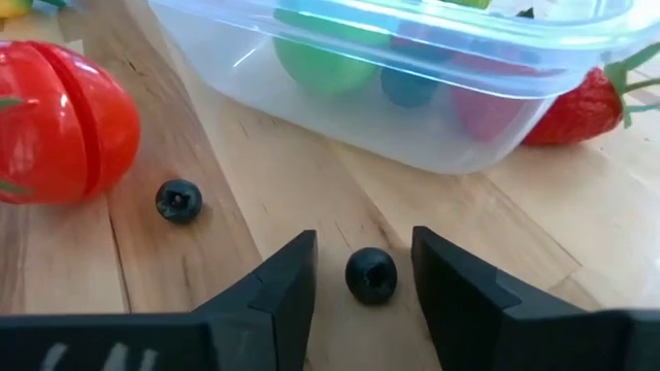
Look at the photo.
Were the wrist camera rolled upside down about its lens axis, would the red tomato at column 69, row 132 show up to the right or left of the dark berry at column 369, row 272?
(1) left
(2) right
(2) right
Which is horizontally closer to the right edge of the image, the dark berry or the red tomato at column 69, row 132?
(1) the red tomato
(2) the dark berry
(2) the dark berry
